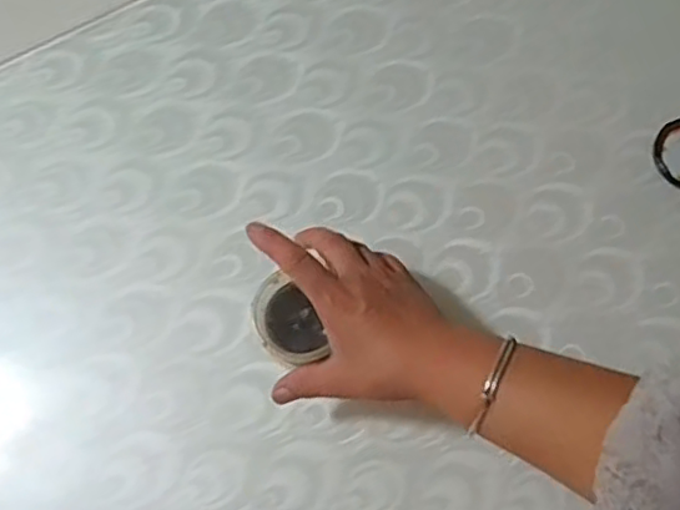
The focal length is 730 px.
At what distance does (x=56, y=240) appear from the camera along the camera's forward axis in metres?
0.618

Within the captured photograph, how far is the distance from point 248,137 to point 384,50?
145 mm

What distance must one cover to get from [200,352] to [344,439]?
0.133 metres

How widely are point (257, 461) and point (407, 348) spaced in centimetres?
16.1

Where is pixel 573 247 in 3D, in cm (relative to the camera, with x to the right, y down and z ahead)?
(19.4, -0.7, 58.1)

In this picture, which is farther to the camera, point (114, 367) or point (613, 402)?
point (114, 367)

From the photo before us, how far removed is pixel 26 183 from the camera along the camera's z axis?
0.638m

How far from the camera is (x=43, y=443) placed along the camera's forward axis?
1.880 feet

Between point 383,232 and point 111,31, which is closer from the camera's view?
point 383,232

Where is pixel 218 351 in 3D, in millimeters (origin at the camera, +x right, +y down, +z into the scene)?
(-90, 74, 582)

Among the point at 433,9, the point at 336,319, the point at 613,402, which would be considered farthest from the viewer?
the point at 433,9

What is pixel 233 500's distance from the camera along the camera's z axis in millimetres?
535

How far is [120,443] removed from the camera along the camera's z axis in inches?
22.31

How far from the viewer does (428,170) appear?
60.7cm

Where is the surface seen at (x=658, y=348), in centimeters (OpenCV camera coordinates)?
(24.8, 7.2, 53.8)

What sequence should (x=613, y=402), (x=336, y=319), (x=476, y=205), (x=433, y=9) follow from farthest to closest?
1. (x=433, y=9)
2. (x=476, y=205)
3. (x=336, y=319)
4. (x=613, y=402)

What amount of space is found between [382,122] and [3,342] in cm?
34.4

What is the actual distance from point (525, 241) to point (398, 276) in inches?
5.72

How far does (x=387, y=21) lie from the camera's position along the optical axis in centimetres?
66.0

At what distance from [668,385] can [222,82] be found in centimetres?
46.1

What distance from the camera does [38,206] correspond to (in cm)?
63.0

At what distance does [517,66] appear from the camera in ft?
2.091

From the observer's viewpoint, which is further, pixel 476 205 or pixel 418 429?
pixel 476 205
